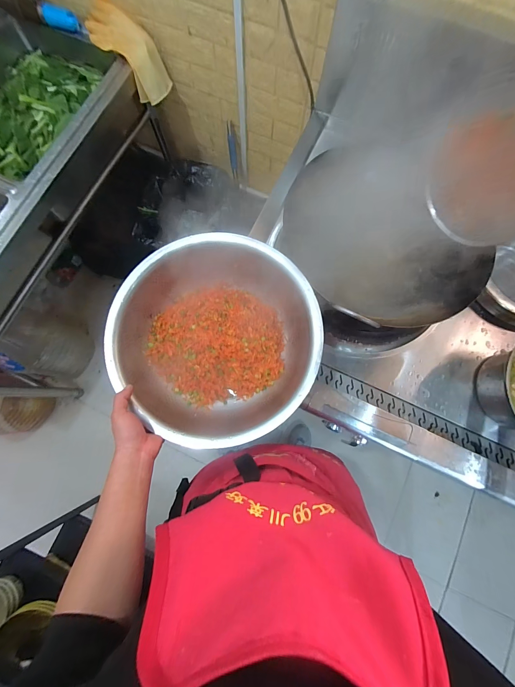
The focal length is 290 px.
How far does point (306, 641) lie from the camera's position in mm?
171

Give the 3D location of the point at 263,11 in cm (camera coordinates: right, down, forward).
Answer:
(1.3, -77.2, 67.8)

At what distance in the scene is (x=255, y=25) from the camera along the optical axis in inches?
27.92

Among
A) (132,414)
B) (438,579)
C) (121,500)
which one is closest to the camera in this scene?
(121,500)

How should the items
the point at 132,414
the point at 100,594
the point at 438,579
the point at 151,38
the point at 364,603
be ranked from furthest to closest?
the point at 438,579
the point at 151,38
the point at 132,414
the point at 100,594
the point at 364,603

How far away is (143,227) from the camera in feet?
3.58

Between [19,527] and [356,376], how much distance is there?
1.49m

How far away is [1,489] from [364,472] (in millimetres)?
1510

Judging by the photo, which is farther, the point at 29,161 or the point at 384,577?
the point at 29,161

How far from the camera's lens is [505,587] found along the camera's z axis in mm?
1160

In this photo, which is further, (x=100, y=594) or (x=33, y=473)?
(x=33, y=473)

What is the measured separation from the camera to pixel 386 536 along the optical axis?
4.008 ft

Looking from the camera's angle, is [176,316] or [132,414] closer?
[132,414]

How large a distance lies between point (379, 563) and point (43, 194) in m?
1.01

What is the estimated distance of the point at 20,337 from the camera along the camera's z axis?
1.03 metres

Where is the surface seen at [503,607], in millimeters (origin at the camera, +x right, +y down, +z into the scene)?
(957, 1026, 1139)

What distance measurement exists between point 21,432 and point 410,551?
168.1 centimetres

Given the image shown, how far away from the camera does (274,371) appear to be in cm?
59.6

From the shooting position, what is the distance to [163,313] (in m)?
0.62

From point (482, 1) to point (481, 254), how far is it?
0.44 metres

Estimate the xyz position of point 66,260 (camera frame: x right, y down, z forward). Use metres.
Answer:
(-0.893, -0.386, 1.353)

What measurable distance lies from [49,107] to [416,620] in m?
1.34

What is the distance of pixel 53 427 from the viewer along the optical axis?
1.29 metres
